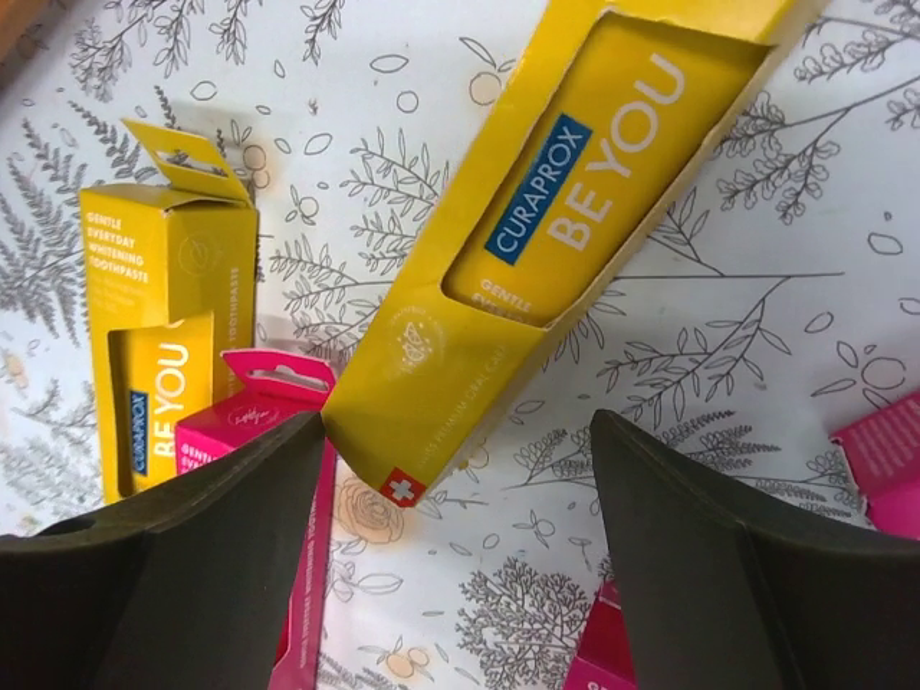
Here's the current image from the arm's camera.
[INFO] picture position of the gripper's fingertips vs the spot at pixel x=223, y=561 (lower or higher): higher
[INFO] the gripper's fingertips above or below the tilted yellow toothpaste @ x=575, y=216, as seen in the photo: below
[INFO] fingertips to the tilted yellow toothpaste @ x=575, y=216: 6.4 cm
